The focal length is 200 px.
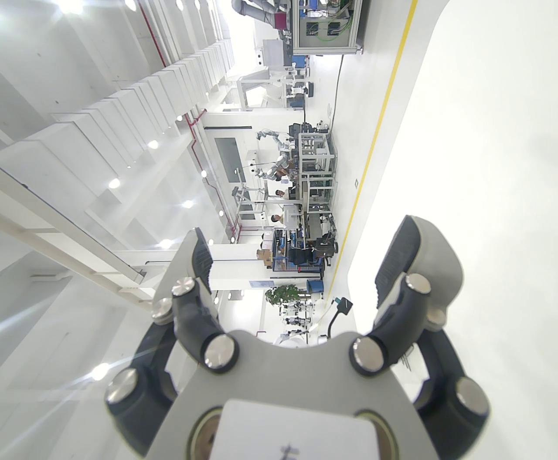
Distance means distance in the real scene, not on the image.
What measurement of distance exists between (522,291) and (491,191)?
0.123m

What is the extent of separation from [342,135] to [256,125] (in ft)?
12.474

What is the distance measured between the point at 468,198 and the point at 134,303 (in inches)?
279.38

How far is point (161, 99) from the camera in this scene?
3.965 m

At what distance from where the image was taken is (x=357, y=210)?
2.946 m

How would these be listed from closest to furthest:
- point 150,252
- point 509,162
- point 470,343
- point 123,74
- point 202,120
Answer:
point 509,162 → point 470,343 → point 123,74 → point 150,252 → point 202,120

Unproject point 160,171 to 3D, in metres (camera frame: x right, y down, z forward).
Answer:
(-3.264, -1.044, 4.659)

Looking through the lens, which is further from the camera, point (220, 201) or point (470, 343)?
point (220, 201)

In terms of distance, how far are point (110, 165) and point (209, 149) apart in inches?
144.16

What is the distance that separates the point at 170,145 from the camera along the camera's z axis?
16.932ft

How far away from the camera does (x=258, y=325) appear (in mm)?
7147

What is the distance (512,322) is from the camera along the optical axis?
22.9 cm

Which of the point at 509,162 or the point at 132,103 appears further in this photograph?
the point at 132,103

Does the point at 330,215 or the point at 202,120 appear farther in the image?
the point at 202,120

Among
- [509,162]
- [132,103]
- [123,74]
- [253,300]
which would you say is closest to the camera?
[509,162]

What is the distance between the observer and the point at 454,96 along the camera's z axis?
310 millimetres

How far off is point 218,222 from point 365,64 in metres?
6.789

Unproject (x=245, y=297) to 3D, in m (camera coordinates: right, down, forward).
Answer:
(-1.962, 3.232, 7.569)

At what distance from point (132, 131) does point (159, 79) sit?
1282 mm

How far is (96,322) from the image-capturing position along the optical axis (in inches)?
171.88

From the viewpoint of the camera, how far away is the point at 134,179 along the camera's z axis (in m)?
4.425

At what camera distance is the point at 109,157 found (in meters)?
3.236

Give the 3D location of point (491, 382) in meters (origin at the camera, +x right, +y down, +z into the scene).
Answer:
(0.257, 0.219, 0.252)
